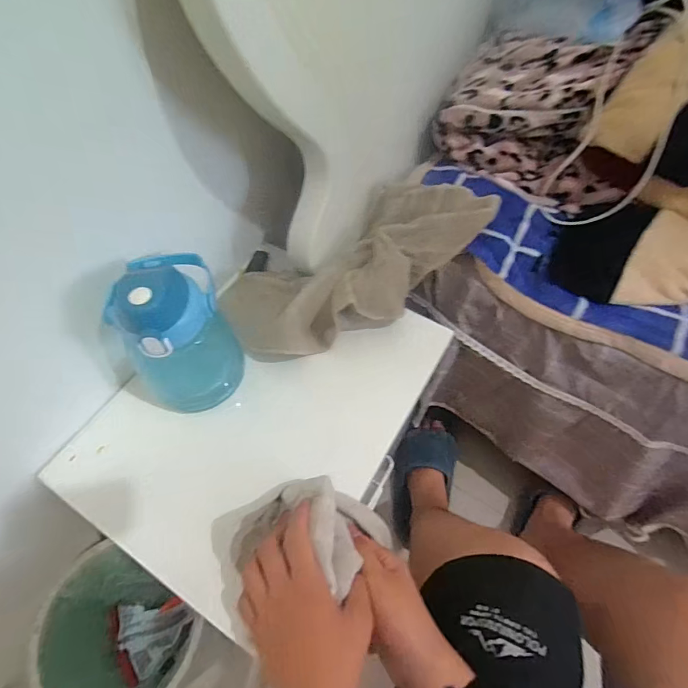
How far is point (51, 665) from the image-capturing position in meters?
0.548

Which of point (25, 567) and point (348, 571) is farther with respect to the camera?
point (25, 567)

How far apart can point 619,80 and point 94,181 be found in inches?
30.18

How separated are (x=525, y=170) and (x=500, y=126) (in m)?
0.089

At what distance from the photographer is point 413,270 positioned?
60.5 cm

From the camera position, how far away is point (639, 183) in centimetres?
56.8

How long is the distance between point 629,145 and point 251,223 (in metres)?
0.550

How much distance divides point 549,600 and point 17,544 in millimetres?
769

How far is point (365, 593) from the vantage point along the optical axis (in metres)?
0.366

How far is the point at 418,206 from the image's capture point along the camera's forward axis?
0.593 m

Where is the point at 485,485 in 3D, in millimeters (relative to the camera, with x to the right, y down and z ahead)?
(330, 329, 953)

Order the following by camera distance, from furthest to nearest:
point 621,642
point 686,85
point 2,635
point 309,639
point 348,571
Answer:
point 2,635, point 686,85, point 621,642, point 348,571, point 309,639

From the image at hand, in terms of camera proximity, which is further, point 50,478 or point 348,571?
point 50,478

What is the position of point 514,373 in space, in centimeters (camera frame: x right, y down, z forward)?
(28.2, 4.8, 67.5)

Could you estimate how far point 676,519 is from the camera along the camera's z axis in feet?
2.467

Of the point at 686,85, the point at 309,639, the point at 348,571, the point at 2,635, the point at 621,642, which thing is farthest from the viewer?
the point at 2,635

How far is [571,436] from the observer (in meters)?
0.711

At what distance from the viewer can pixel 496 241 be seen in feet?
1.978

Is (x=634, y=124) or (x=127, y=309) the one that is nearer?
(x=127, y=309)

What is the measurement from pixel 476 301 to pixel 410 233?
160 millimetres

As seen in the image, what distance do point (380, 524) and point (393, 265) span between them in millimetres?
322

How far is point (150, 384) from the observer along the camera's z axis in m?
0.485

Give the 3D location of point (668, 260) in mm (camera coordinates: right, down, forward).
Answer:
(458, -117, 577)
